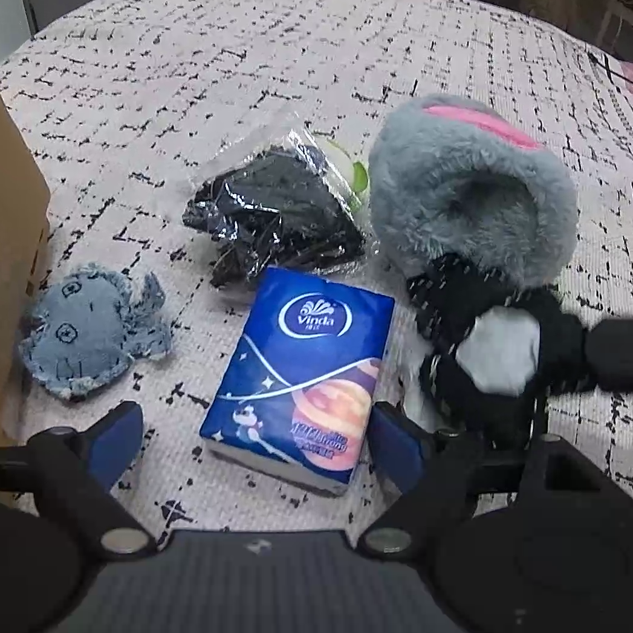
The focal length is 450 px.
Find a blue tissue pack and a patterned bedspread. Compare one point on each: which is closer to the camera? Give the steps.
Blue tissue pack: pixel (293, 399), depth ≈ 14.1 cm
Patterned bedspread: pixel (162, 71), depth ≈ 32.1 cm
Comparison: 14.1 < 32.1
Closer to the camera: blue tissue pack
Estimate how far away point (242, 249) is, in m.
0.181
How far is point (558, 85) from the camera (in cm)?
32.0
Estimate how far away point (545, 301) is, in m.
0.121
